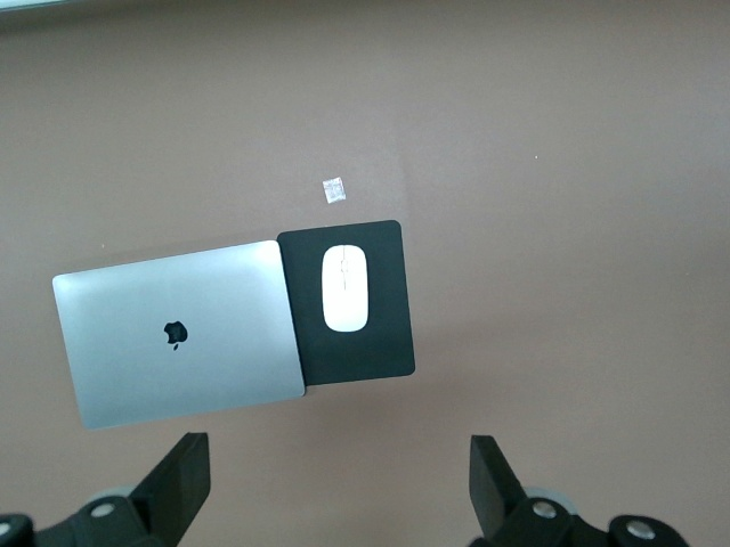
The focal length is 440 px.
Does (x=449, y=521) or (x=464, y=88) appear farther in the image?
(x=449, y=521)

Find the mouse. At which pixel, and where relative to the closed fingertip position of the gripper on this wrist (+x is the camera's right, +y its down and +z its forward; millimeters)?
[346, 288], offset (-19, -49, 412)

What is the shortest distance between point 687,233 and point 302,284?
20.12 inches

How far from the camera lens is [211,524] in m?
0.612

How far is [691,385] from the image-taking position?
594 mm

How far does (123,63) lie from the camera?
0.562m

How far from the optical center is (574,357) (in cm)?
59.1

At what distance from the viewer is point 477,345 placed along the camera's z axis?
0.591m

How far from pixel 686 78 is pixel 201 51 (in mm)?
621

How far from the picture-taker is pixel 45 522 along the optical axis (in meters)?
0.612

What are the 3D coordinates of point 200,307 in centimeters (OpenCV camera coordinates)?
(-21.9, 3.7, 57.4)

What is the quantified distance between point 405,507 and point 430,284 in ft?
1.026

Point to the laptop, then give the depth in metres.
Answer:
(178, 331), 0.577 metres

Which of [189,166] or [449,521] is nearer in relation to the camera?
[189,166]

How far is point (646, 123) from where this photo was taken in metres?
0.566

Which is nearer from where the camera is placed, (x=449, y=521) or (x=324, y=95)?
(x=324, y=95)

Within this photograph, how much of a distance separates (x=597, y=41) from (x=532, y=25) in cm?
8.6

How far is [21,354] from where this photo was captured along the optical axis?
59.3cm

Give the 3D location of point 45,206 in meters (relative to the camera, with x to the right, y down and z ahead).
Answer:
(-0.426, -0.094, 0.577)
